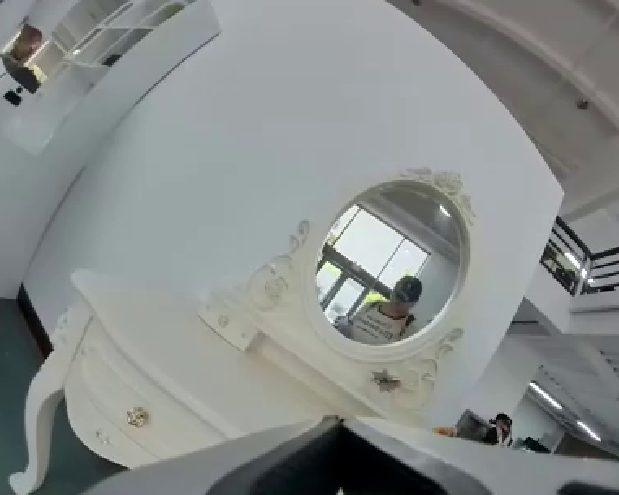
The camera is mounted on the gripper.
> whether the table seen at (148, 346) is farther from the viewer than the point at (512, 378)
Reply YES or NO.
NO
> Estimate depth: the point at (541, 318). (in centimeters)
207.9 cm
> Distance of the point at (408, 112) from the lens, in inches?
35.1 in
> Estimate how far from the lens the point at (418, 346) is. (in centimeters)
63.6 cm
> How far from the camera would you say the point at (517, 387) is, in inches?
103.7 in
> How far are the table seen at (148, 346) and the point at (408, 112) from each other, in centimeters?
108.8 cm
